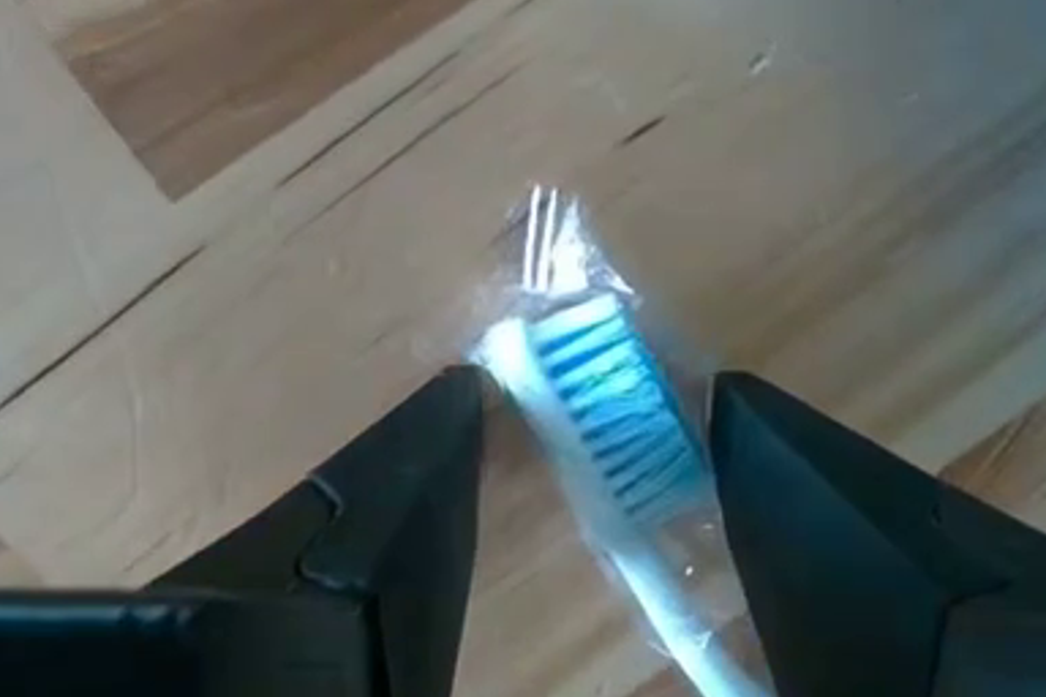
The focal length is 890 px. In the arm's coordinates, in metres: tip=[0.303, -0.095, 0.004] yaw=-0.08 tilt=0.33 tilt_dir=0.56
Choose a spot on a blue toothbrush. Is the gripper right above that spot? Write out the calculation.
Blue toothbrush: pixel (606, 420)
Going straight down, the gripper lands at: (591, 418)
Gap right in the picture ≈ 0.001 m
Gap up in the picture ≈ 0.001 m
Picture right, in the arm's axes = (cos(yaw), sin(yaw)) = (cos(-0.08), sin(-0.08)) = (0.997, -0.080)
Picture up, in the arm's axes = (-sin(yaw), cos(yaw)) = (0.080, 0.997)
Move = gap right * picture right + gap up * picture up = 0.001 * (0.997, -0.080) + 0.001 * (0.080, 0.997) = (0.001, 0.001) m
Goal = tip + move = (0.303, -0.095) + (0.001, 0.001) = (0.304, -0.094) m
Distance to move = sqrt(0.001^2 + 0.001^2) = 0.001 m
Lined up (within 0.02 m)? 0.001 < 0.02, so yes
